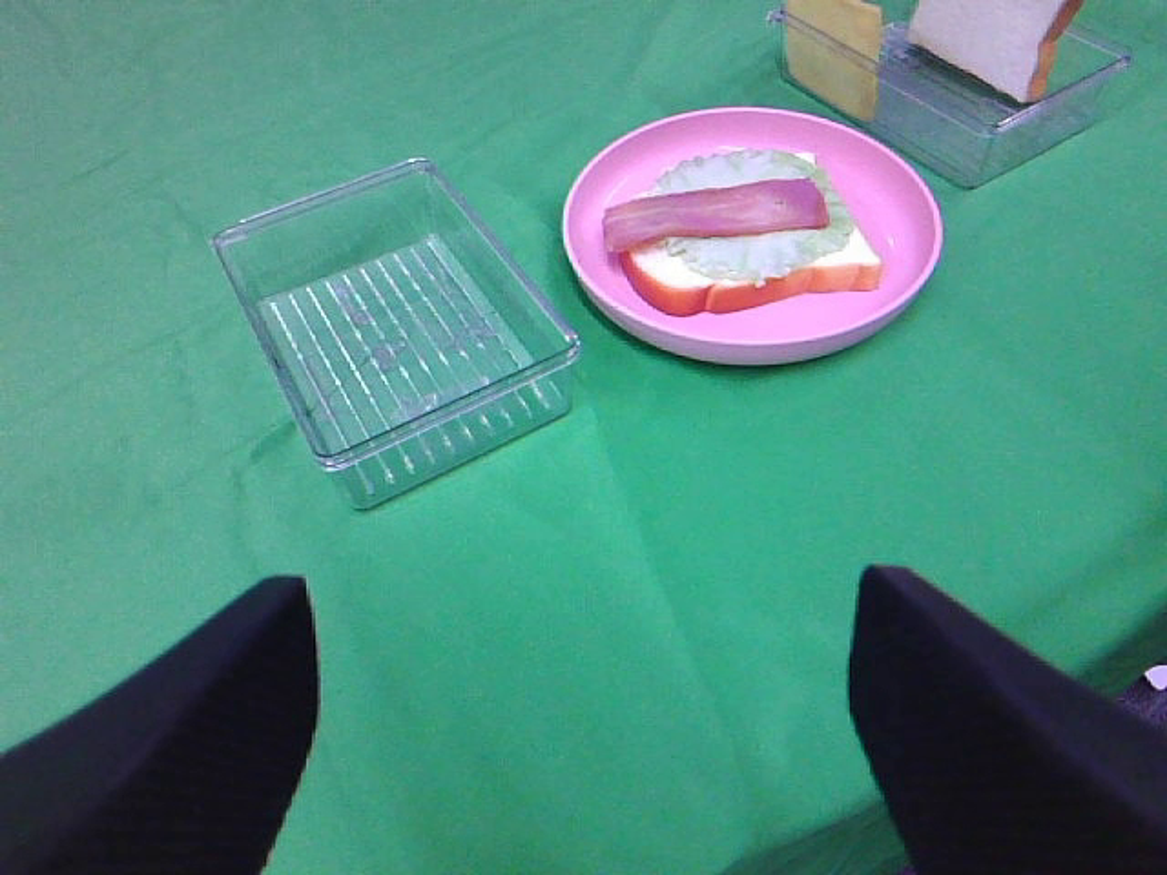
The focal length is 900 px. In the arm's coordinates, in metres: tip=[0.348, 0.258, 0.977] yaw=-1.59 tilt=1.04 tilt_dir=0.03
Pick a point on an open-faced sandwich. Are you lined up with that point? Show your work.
Open-faced sandwich: at (743, 228)
Spot straight below the gripper: below the picture
Error right in the picture ≈ 0.079 m
Error up in the picture ≈ 0.340 m
Picture right, in the arm's axes = (cos(yaw), sin(yaw)) = (cos(-1.59), sin(-1.59)) = (-0.019, -1.000)
Picture up, in the arm's axes = (-sin(yaw), cos(yaw)) = (1.000, -0.019)
Move = error right × picture right + error up × picture up = 0.079 × (-0.019, -1.000) + 0.340 × (1.000, -0.019) = (0.338, -0.085) m
New position = tip + move = (0.348, 0.258) + (0.338, -0.085) = (0.686, 0.173) m
Distance to move = √(0.338² + (-0.085)²) = 0.349 m
Lined up (within 0.02 m)? 0.349 ≥ 0.02, so no
